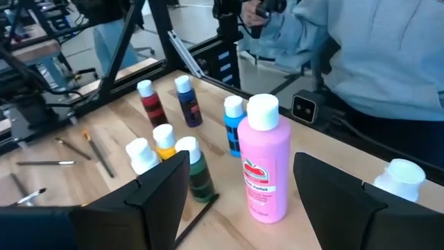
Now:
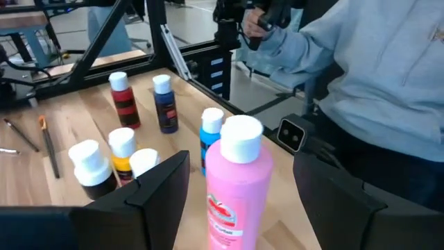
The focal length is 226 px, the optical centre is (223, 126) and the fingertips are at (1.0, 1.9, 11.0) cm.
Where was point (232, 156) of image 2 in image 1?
[258, 126]
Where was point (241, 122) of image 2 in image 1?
[261, 98]
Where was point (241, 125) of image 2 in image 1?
[261, 100]
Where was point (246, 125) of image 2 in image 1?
[265, 99]
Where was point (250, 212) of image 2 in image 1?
[279, 168]
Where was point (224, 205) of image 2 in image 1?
[258, 166]
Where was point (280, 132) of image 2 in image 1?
[294, 108]
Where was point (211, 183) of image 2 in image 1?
[245, 150]
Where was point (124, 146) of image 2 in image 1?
[166, 138]
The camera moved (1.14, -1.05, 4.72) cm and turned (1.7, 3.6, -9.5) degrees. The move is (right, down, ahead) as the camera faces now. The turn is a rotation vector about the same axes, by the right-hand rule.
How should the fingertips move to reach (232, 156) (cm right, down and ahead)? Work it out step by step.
Match in image 1: (258, 126)
Lens distortion: small
Without the rotation = (258, 126) rotated by (-1.7, -3.6, 9.5) degrees = (243, 137)
Parallax in y = 137 - 156 = -19 px
Pixels from centre = 137 - 126 = 11 px
Depth = (focal length * move down - pixels from centre * move ahead) / parallax = (226 * (-1.05) - 11 * 4.72) / (-19) = (-237.3 - 51.92) / (-19) = -289.22 / (-19) = 15.2 cm
Right of the camera = (x - centre x) * depth / focal length = (232 - 223) * 15.2 / 226 = 0.6 cm
Down from the camera = (y - centre y) * depth / focal length = (156 - 126) * 15.2 / 226 = 2.0 cm
Offset = (right, down, depth) - fingertips = (0.6, 2.0, 15.2) - (1.0, 1.9, 11.0) = (-0.4, 0.1, 4.2) cm
If I closed now, would that point be between the fingertips? no
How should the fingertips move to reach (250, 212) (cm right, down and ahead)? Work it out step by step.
Match in image 1: (279, 168)
Lens distortion: small
Without the rotation = (279, 168) rotated by (-1.7, -3.6, 9.5) degrees = (256, 182)
Parallax in y = 182 - 212 = -30 px
Pixels from centre = 182 - 126 = 56 px
Depth = (focal length * move down - pixels from centre * move ahead) / parallax = (226 * (-1.05) - 56 * 4.72) / (-30) = (-237.3 - 264.32) / (-30) = -501.62 / (-30) = 16.7 cm
Right of the camera = (x - centre x) * depth / focal length = (250 - 223) * 16.7 / 226 = 2.0 cm
Down from the camera = (y - centre y) * depth / focal length = (212 - 126) * 16.7 / 226 = 6.4 cm
Offset = (right, down, depth) - fingertips = (2.0, 6.4, 16.7) - (1.0, 1.9, 11.0) = (1.0, 4.5, 5.7) cm
If I closed now, would that point be between the fingertips? no
